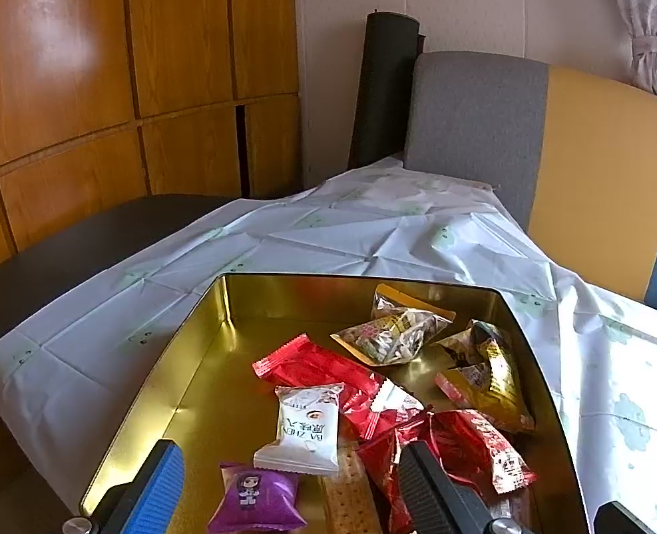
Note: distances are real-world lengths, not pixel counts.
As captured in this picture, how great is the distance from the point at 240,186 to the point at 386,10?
0.798m

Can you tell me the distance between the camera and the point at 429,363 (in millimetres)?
342

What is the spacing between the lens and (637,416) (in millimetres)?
279

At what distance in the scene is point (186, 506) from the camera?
0.704 feet

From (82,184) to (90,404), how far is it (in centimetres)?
64.5

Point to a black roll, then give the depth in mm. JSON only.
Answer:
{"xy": [383, 84], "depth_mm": 1151}

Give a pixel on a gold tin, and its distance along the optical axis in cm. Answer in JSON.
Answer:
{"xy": [194, 377], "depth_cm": 32.4}

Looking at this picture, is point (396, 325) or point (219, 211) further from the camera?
point (219, 211)

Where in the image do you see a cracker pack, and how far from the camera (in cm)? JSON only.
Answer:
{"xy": [357, 511], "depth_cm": 19.7}

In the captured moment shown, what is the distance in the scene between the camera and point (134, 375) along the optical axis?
0.327 metres

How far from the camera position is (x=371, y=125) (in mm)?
1193

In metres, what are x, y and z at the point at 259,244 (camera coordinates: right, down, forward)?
(-0.095, -0.032, 0.565)

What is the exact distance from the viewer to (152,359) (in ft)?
1.143

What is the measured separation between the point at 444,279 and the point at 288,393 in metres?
0.270

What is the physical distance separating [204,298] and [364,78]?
107.6 centimetres

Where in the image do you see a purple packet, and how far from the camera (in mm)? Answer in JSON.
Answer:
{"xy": [257, 501], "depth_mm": 191}

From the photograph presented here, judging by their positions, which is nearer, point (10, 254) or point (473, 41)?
point (10, 254)

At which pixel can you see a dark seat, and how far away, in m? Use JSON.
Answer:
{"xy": [47, 271], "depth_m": 0.533}

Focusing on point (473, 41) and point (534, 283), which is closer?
point (534, 283)

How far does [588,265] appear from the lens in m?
0.914

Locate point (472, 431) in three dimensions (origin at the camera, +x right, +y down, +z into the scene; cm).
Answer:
(8.9, 9.5, 22.3)

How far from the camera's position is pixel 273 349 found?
14.17 inches
